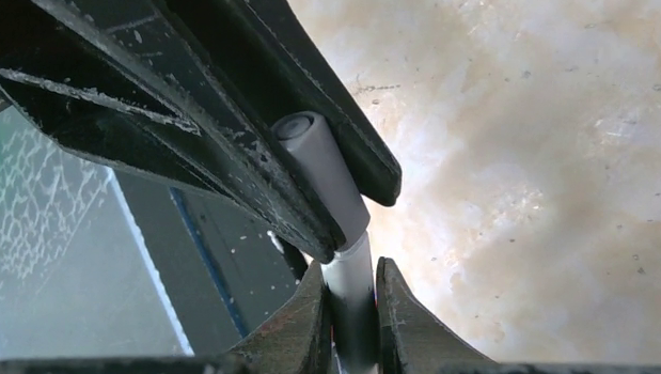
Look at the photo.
Which is the far one, point x=532, y=227 or point x=148, y=263?
[1] point x=532, y=227
[2] point x=148, y=263
2
Which is the far one, point x=224, y=368 or point x=283, y=220?
[1] point x=283, y=220
[2] point x=224, y=368
1
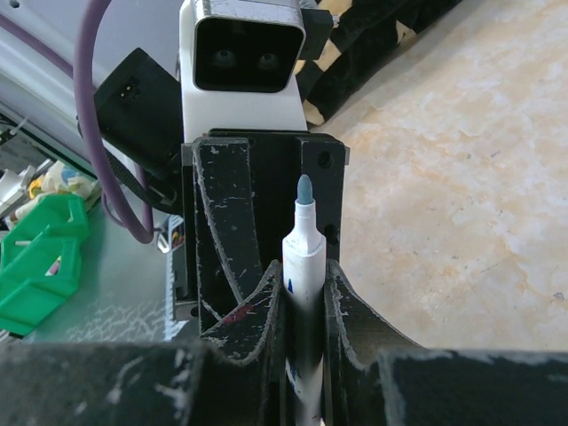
Which is the far one, point x=359, y=138 or point x=185, y=35?
[1] point x=359, y=138
[2] point x=185, y=35
1
Which is the far one, point x=298, y=390 or point x=309, y=123?
[1] point x=298, y=390
[2] point x=309, y=123
2
